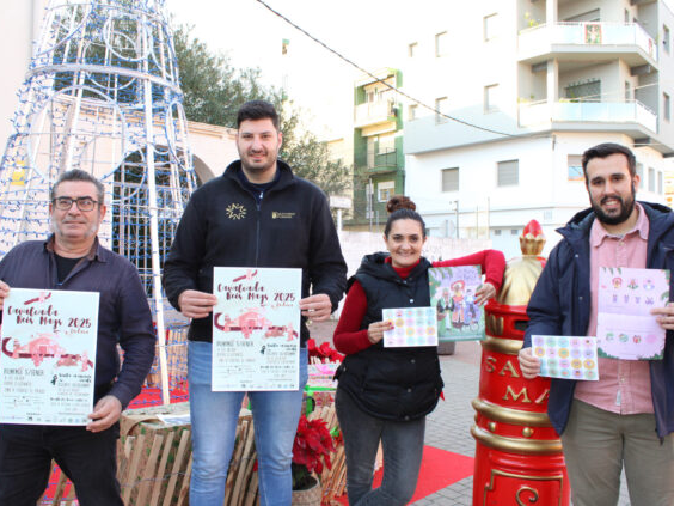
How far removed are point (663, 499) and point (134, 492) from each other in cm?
264

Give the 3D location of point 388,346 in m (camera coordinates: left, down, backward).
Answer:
(-0.26, 0.46, -2.69)

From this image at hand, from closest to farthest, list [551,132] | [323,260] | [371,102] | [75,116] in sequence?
1. [323,260]
2. [75,116]
3. [551,132]
4. [371,102]

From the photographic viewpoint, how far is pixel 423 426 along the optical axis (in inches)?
112

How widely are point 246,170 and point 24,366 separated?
1257 mm

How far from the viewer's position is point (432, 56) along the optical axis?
26901 millimetres

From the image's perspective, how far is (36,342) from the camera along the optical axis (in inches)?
87.7

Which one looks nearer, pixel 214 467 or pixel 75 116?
pixel 214 467

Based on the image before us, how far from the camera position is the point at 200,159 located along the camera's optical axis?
12.6 metres

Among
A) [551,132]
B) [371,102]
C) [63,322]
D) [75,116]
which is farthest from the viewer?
[371,102]

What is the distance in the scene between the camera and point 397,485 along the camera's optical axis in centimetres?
272

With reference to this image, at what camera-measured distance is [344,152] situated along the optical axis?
3222cm

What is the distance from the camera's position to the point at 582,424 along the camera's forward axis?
7.77 feet

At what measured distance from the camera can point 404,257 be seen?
2.91m

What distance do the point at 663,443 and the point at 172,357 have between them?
6.39 metres

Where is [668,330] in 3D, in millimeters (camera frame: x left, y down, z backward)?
(-1375, 322, -2247)

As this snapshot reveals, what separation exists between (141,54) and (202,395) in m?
4.93

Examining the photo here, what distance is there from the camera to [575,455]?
2.41 m

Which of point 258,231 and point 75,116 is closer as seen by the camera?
point 258,231

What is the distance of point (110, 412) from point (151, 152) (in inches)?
155

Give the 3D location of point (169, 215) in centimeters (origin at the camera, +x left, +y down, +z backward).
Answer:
(195, -43, -628)

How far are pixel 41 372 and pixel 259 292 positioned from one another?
95 cm
